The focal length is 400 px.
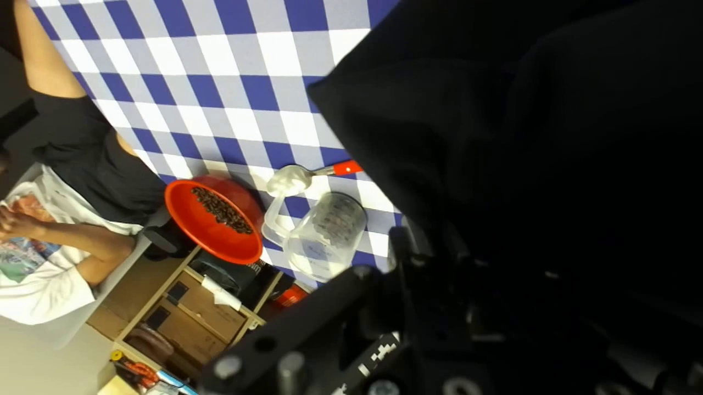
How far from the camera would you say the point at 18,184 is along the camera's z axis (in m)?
1.078

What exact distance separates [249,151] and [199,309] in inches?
48.43

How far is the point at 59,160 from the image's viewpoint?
3.467 feet

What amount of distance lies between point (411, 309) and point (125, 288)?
1.750 metres

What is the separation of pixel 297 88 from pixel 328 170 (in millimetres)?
104

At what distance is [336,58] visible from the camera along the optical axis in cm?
38.7

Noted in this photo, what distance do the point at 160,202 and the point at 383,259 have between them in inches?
31.69

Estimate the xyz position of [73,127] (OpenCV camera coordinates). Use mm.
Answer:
(-690, -177, 1005)

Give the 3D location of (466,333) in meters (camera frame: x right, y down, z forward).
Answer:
(0.025, 0.030, 0.089)

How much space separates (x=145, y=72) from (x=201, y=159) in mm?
132

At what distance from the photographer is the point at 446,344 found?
0.278ft

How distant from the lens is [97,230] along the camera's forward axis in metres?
1.108

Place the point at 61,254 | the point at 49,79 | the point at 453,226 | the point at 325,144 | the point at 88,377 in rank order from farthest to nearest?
1. the point at 88,377
2. the point at 61,254
3. the point at 49,79
4. the point at 325,144
5. the point at 453,226

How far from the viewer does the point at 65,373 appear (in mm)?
1480

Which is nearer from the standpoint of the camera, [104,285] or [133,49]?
[133,49]

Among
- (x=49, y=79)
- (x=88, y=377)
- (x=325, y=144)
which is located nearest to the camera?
(x=325, y=144)

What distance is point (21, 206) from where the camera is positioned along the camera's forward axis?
107.0cm

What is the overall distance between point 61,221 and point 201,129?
2.727 feet

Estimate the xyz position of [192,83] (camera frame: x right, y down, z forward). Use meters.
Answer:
(-0.190, -0.137, 0.483)

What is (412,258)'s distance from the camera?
13.2 cm

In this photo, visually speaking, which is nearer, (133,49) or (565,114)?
(565,114)

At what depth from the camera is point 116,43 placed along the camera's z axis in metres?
0.487

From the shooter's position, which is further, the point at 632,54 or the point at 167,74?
the point at 167,74
